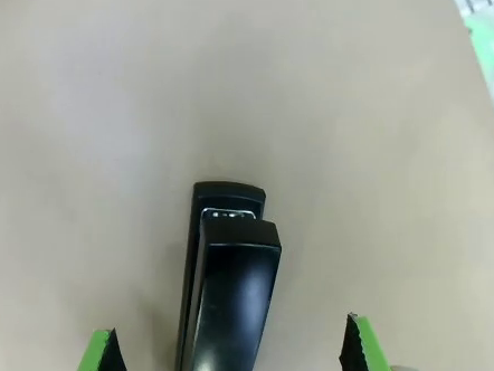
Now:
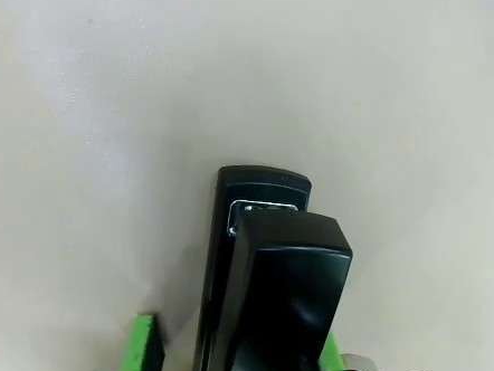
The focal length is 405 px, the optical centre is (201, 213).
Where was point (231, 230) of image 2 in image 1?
[199, 230]
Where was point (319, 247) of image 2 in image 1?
[256, 244]
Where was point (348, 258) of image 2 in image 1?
[278, 252]
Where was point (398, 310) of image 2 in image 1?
[350, 298]
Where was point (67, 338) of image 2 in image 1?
[76, 318]
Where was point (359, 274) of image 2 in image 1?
[312, 267]
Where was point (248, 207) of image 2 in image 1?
[215, 213]
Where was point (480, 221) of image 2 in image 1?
[423, 223]
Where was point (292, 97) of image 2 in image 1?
[250, 126]
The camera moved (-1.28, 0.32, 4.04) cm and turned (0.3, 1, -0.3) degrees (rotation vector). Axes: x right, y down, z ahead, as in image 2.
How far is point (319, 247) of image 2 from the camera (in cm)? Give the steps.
Same point in image 1: (256, 244)
Lens distortion: small
Corrected for the turn = (256, 244) rotated by (-0.3, -1, 0.3) degrees = (249, 246)
Disparity in x = 249 - 319 = -70 px
Pixels from centre = 249 - 201 = 48 px
Depth = (focal length * move right - pixels from centre * move ahead) / disparity = (405 * (-1.28) - 48 * 4.04) / (-70) = (-518.4 - 193.92) / (-70) = -712.32 / (-70) = 10.2 cm
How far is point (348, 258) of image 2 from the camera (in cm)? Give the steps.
Same point in image 1: (278, 252)
Lens distortion: too large to triangulate
Depth ≈ 9.6 cm
